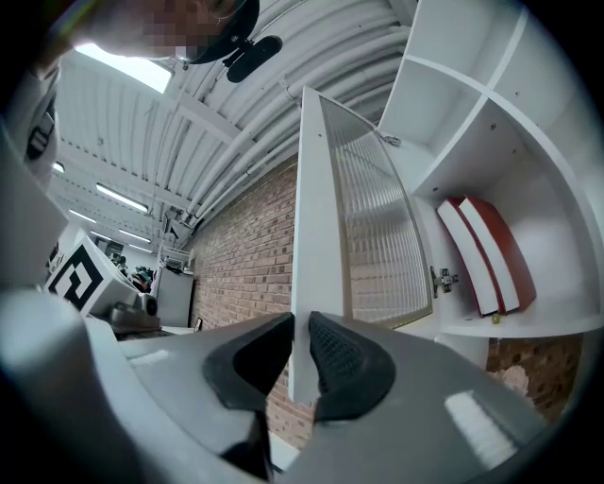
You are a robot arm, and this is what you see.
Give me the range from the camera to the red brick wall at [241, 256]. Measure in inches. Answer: 47.2 in.
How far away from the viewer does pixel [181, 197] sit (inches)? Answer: 87.8 in.
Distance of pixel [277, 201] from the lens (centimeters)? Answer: 109.6 cm.
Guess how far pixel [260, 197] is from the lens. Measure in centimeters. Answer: 131.6 cm.
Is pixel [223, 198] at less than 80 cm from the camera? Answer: No.
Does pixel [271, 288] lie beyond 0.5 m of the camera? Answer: Yes.
